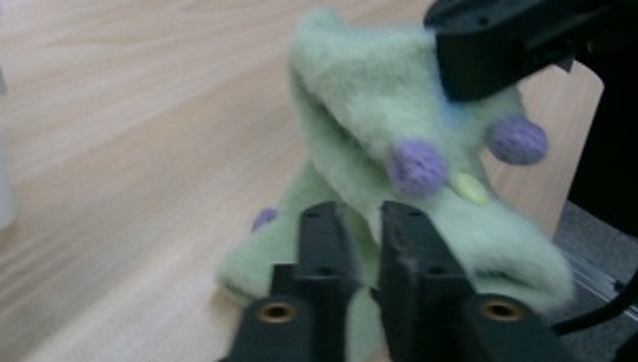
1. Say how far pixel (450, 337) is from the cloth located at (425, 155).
~5.6 cm
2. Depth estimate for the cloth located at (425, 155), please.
~11.4 cm
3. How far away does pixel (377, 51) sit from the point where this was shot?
~12.4 cm
